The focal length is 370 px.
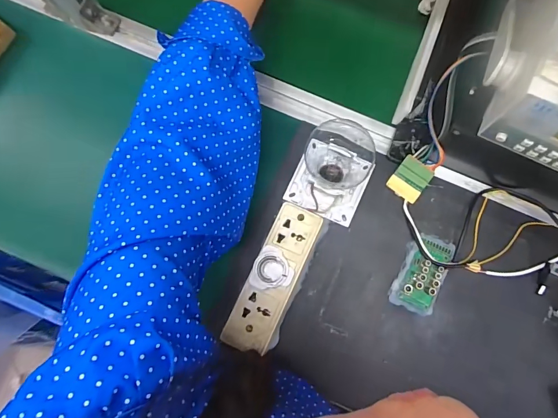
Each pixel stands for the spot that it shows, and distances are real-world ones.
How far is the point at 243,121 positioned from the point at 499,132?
0.246 meters

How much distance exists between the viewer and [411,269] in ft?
1.412

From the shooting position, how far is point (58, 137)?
63.0 cm

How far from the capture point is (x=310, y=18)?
624mm

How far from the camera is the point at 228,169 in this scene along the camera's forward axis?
0.372m

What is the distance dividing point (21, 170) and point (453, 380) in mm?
668

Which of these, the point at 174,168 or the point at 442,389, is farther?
the point at 442,389

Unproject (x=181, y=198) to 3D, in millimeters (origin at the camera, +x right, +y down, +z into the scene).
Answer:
(-79, -8, 311)

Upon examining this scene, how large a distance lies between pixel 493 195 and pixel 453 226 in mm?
65

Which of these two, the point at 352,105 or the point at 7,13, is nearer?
the point at 7,13

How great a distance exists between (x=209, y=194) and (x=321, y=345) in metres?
0.227

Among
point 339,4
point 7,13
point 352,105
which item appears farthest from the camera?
point 352,105

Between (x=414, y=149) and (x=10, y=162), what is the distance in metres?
0.572

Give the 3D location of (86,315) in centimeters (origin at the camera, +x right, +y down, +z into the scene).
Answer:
(-12.4, 6.9, 25.5)

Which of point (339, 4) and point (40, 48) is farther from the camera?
point (339, 4)

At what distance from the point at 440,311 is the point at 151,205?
33.8 cm

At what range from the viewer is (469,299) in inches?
16.61

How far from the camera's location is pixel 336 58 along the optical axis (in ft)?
2.165

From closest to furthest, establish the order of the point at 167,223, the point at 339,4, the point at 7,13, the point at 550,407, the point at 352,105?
1. the point at 167,223
2. the point at 550,407
3. the point at 7,13
4. the point at 339,4
5. the point at 352,105

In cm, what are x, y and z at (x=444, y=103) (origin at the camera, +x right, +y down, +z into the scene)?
(21.4, -13.6, 46.1)

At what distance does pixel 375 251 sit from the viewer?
442 mm

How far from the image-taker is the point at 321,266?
447 mm

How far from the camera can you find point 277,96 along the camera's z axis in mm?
499
